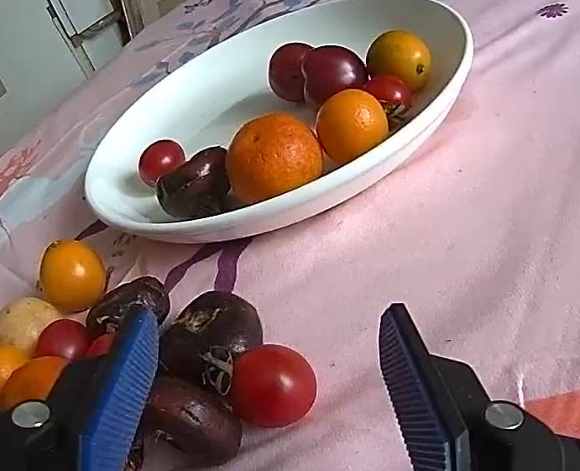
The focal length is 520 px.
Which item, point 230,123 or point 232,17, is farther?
point 232,17

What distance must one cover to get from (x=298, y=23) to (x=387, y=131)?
0.19 meters

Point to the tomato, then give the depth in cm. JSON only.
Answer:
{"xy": [272, 384], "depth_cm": 15.9}

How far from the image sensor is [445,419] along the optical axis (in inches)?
3.17

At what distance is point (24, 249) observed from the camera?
34.8 cm

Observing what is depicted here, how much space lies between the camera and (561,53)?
0.28m

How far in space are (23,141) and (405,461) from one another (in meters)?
0.54

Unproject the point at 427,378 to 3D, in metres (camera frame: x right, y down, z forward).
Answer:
(0.026, 0.027, 0.092)

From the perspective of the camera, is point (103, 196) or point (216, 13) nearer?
point (103, 196)

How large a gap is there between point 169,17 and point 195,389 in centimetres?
73.3

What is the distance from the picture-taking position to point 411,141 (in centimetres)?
21.7

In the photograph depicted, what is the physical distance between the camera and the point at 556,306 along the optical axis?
0.529 ft

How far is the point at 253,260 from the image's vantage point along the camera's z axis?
24.3cm

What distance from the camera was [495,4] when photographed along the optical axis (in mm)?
363

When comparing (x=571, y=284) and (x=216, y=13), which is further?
(x=216, y=13)

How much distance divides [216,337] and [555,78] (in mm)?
231

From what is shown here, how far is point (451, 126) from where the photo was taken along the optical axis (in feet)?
0.87

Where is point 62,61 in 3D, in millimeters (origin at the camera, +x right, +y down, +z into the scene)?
(-713, -534, 1442)
